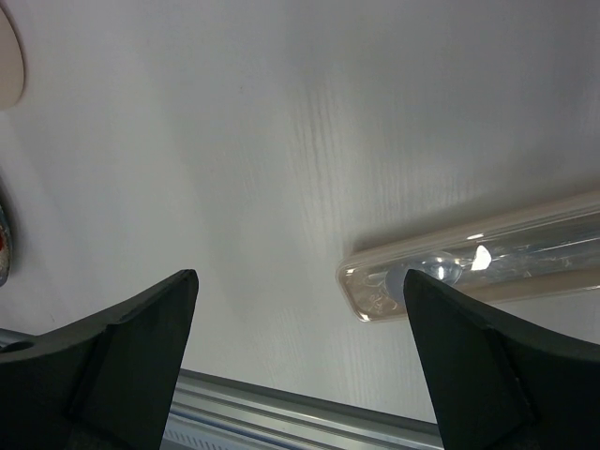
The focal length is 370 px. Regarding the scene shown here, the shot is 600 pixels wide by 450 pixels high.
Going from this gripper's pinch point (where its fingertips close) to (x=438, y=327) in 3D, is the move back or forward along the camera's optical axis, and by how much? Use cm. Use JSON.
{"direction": "back", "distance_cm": 3.7}

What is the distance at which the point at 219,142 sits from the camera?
26.9cm

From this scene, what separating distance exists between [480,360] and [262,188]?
0.683 feet

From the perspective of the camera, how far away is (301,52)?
0.218 meters

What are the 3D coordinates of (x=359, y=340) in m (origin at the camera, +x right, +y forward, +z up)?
(0.046, 0.300, -0.091)

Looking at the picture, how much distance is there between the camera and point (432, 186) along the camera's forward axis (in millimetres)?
222

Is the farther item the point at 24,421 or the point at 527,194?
the point at 527,194

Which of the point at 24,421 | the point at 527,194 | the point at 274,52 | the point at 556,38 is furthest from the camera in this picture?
the point at 274,52

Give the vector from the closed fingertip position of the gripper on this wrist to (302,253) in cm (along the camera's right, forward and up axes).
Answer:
(0.1, 13.5, 0.0)

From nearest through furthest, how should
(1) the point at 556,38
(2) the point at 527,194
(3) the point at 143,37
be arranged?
1. (1) the point at 556,38
2. (2) the point at 527,194
3. (3) the point at 143,37

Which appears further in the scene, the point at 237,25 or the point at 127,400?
the point at 237,25

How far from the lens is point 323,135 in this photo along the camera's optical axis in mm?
235

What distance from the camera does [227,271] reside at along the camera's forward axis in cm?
32.5

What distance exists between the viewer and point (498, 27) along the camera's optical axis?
0.177 meters

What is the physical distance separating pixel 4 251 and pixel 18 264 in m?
0.039

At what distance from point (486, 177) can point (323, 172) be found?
9.9cm

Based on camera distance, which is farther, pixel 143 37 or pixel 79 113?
pixel 79 113

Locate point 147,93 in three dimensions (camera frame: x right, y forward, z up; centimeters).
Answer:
(-11.8, 27.5, 10.2)

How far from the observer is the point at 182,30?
24.2 cm

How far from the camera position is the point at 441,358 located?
111 mm

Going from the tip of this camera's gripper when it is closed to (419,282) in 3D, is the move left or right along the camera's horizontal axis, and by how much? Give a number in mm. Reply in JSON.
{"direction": "right", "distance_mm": 43}

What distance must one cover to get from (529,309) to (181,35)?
11.41 inches

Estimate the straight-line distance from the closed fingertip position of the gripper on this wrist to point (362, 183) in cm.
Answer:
11.0

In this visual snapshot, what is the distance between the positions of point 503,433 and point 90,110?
13.74 inches

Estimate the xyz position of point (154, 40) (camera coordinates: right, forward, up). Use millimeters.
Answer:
(-104, 253, 131)

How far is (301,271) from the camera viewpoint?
292mm
